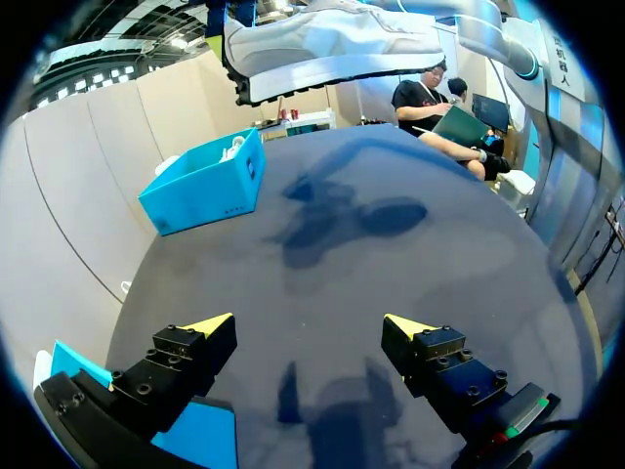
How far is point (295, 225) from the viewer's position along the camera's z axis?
41.0 centimetres

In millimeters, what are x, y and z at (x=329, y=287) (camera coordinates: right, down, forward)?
(28, 69, 289)

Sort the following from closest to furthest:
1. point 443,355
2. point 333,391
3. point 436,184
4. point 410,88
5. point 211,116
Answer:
point 443,355 → point 333,391 → point 436,184 → point 410,88 → point 211,116

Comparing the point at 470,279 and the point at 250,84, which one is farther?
the point at 470,279

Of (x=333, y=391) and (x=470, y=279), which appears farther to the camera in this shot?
(x=470, y=279)

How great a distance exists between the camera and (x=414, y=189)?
0.441m

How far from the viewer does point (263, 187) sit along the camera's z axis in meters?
0.562

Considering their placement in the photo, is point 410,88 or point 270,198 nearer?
point 270,198

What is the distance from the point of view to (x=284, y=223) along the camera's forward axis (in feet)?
1.378

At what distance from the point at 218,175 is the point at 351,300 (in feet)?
1.177

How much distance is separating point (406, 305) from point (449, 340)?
0.656ft

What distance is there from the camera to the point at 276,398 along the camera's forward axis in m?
0.184

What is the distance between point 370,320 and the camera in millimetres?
241

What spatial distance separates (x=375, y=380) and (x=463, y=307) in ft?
0.517

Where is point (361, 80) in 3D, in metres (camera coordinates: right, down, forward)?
(0.522, -1.608, 1.592)

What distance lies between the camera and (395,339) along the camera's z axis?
0.095m

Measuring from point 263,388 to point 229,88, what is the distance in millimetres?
2722

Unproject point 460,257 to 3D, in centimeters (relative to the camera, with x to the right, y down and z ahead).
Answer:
(25.0, 3.0, 27.8)

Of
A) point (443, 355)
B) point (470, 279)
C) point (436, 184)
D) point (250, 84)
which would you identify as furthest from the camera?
point (436, 184)

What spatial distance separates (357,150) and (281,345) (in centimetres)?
65.0

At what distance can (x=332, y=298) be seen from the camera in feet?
0.904

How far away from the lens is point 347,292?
0.914ft

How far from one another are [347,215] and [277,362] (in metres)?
0.294
